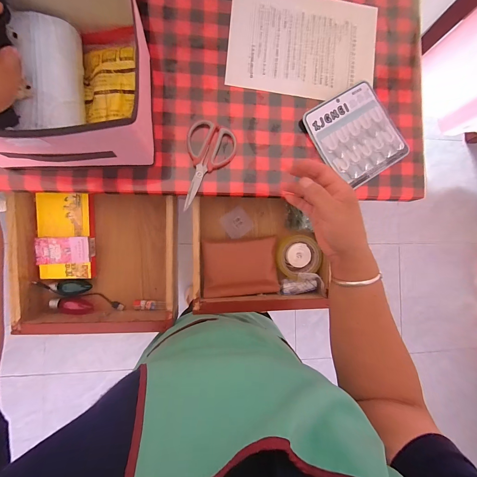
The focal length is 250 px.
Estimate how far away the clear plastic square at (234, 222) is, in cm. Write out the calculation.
Edge pixels: (224, 231), (249, 216)
Physical span ~ 6.8 cm
Span in the image = sqrt((249 - 224)**2 + (231 - 216)**2) = 29 px
Distance from the camera = focal length * physical span / span in the image = 250 * 6.8 / 29 = 58.6 cm
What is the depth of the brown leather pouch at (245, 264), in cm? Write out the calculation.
Edge pixels: (201, 267), (276, 267)
Physical span ~ 17.0 cm
Span in the image = 276 - 201 = 75 px
Distance from the camera = focal length * physical span / span in the image = 250 * 17.0 / 75 = 56.7 cm
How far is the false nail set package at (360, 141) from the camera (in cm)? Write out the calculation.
Edge pixels: (329, 99), (377, 175)
Physical span ~ 17.5 cm
Span in the image = sqrt((377 - 329)**2 + (175 - 99)**2) = 90 px
Distance from the camera = focal length * physical span / span in the image = 250 * 17.5 / 90 = 48.6 cm
